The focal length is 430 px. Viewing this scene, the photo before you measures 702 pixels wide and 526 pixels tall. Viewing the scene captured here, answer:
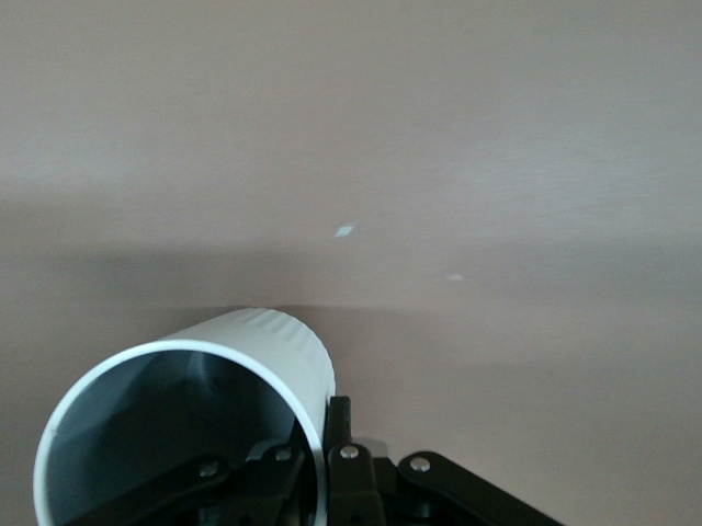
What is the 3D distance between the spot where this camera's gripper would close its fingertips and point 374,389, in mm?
66

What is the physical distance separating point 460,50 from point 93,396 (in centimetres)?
21.6

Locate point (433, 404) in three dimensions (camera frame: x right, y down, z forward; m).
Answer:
(0.043, 0.075, 0.226)

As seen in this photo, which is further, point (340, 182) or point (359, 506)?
point (340, 182)

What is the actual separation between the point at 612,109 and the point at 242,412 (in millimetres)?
241

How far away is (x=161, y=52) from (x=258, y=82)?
2.02 inches

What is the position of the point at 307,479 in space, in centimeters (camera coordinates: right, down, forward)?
(-1.3, 6.3, 12.3)

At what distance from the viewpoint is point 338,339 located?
0.734 ft

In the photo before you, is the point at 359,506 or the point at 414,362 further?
the point at 414,362

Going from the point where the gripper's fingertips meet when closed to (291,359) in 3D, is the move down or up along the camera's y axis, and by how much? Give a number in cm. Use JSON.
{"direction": "up", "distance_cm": 2.6}

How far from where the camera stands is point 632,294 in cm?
22.0

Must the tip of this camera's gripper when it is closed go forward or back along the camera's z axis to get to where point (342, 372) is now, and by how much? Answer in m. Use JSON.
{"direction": "forward", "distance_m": 0.061}

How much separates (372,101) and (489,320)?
128mm

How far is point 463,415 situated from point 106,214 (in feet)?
0.709

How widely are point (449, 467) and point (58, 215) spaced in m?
0.225

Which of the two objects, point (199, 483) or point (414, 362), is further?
point (414, 362)

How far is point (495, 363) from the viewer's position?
22.4 cm

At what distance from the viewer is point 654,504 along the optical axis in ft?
0.752

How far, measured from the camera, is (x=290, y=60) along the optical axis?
0.696ft

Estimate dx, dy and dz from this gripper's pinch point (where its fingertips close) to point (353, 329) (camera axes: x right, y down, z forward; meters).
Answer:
(0.011, -0.026, 0.060)

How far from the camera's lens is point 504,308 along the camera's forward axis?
222mm

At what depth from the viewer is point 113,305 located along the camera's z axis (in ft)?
0.734

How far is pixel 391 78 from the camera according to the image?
0.213 m

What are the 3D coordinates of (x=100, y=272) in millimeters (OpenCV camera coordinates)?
(-134, 4, 222)

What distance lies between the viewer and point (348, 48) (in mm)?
212
